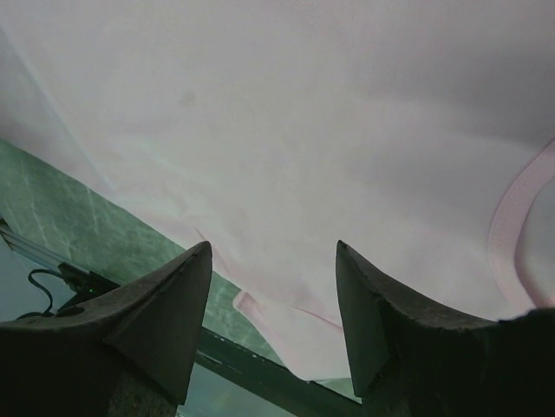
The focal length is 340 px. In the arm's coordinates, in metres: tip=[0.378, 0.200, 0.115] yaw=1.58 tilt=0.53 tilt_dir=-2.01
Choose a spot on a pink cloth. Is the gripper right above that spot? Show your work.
Pink cloth: pixel (269, 129)
Spot straight below the gripper: (348, 153)
Gap right in the image: about -0.058 m
Gap up in the image: about 0.005 m
Image right, in the arm's axes = (cos(yaw), sin(yaw)) = (cos(1.58), sin(1.58)) = (-0.009, 1.000)
Image up, in the arm's axes = (-sin(yaw), cos(yaw)) = (-1.000, -0.009)
Move = gap right * image right + gap up * image up = -0.058 * (-0.009, 1.000) + 0.005 * (-1.000, -0.009) = (-0.004, -0.058) m
Goal = tip + move = (0.378, 0.200) + (-0.004, -0.058) = (0.374, 0.142) m
Length of the move = sqrt((-0.004)^2 + (-0.058)^2) = 0.058 m
Lined up (within 0.02 m)? 0.058 >= 0.02, so no
